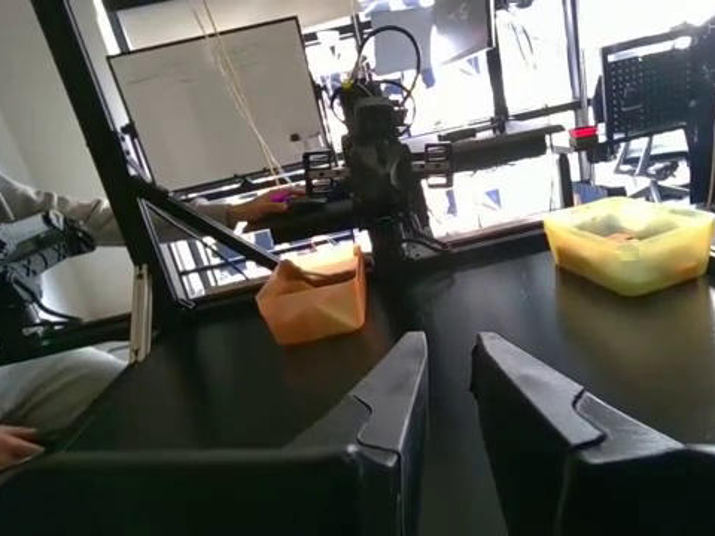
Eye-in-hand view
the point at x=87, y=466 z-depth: 3.8 cm
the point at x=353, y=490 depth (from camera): 3.6 cm
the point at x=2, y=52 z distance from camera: 294.5 cm
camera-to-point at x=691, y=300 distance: 47.3 cm
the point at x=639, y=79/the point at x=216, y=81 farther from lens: The point at x=216, y=81
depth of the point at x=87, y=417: 56.8 cm
